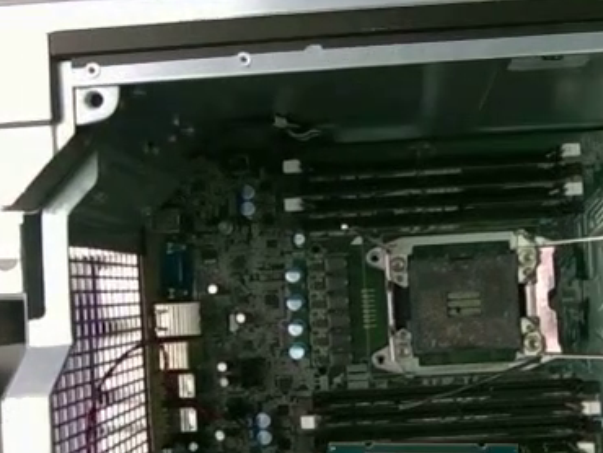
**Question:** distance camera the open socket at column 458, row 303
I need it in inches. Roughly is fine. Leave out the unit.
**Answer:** 13

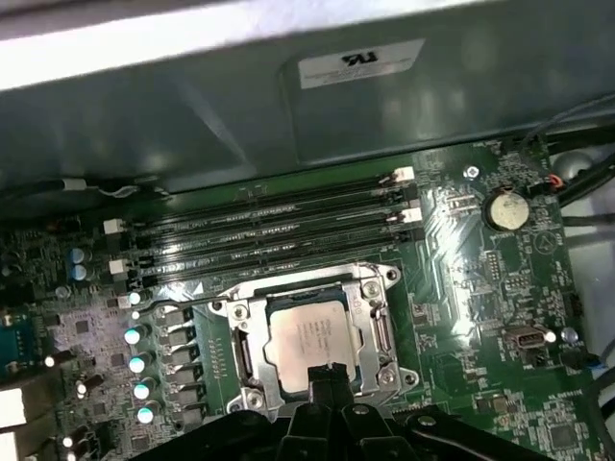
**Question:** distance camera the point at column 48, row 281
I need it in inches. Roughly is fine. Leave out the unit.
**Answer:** 8

